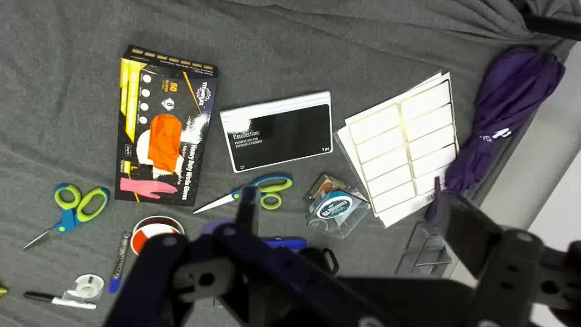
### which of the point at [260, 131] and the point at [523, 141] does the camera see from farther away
The point at [523, 141]

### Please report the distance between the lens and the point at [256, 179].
66.5 cm

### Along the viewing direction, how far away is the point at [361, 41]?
56.0 cm

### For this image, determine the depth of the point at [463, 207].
14.0 cm

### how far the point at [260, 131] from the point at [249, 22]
18.2 cm

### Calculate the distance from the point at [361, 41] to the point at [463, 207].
47.9 cm

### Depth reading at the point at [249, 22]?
51.0 cm

